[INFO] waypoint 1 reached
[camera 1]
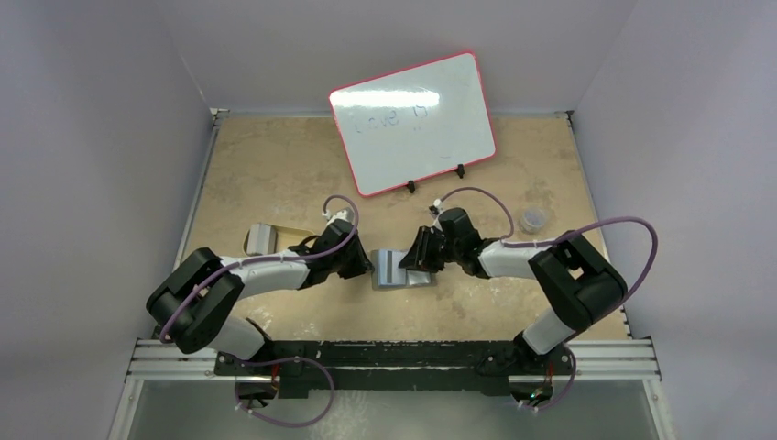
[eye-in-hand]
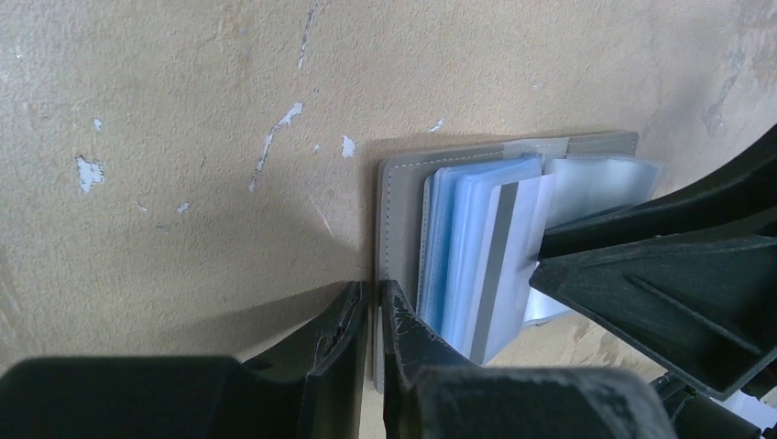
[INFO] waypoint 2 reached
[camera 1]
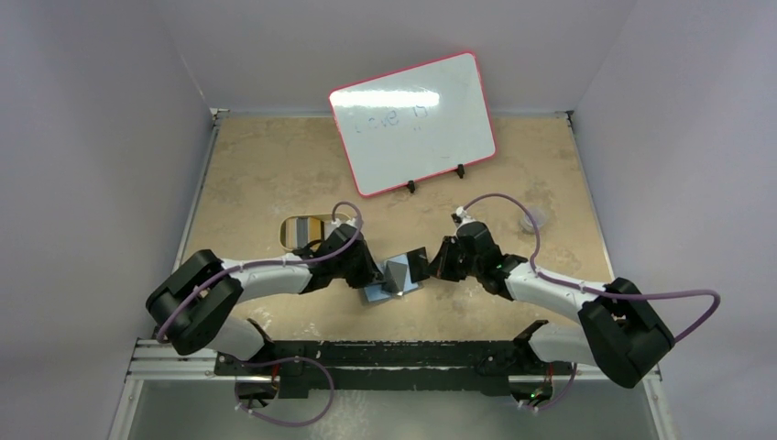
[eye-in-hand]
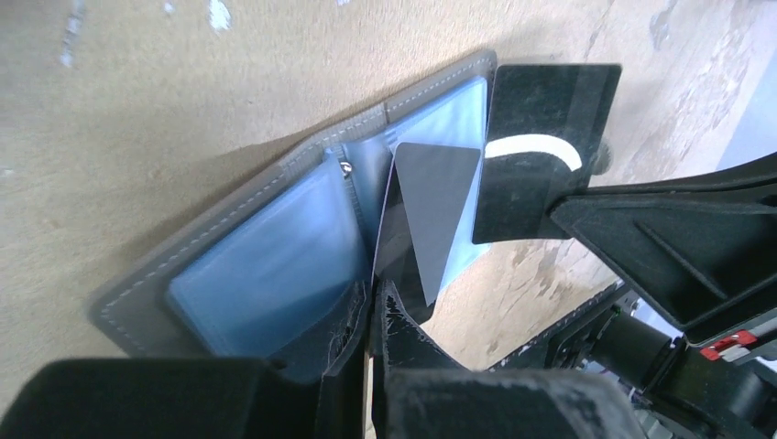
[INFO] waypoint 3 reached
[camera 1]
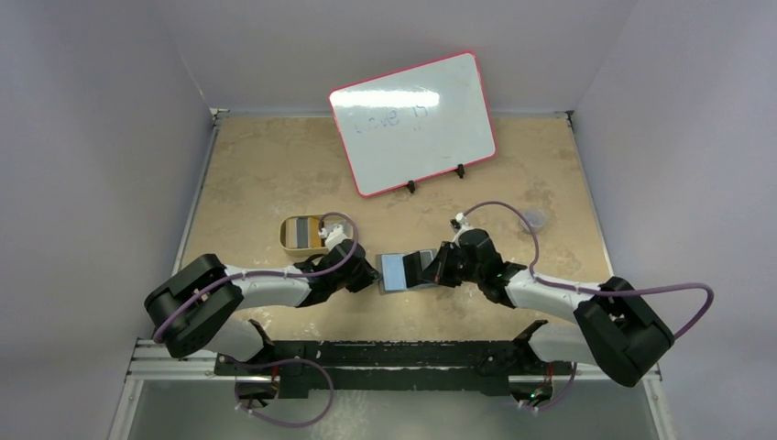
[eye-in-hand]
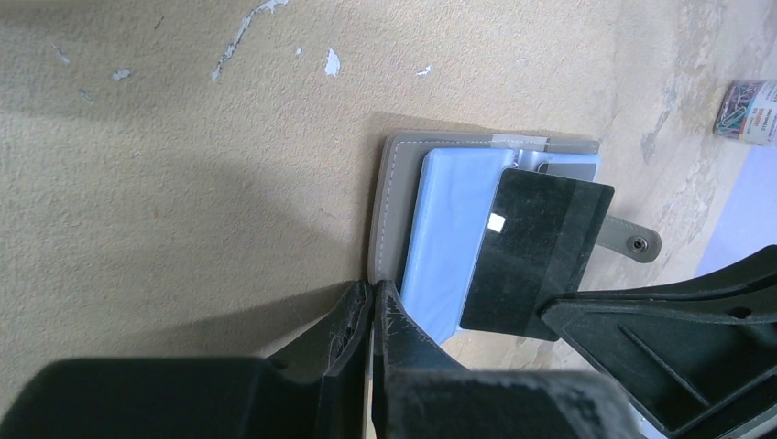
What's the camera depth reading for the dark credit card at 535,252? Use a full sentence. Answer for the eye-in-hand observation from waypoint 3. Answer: Seen from the camera, the dark credit card at 535,252 lies at a depth of 18.5 cm.
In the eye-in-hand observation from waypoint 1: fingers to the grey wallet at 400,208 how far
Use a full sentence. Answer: The gap from the gripper tips to the grey wallet at 400,208 is around 3.2 cm.
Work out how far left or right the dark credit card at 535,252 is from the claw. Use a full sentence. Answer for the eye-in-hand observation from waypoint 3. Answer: The side-to-side move that centers the gripper on the dark credit card at 535,252 is 7.4 cm right.
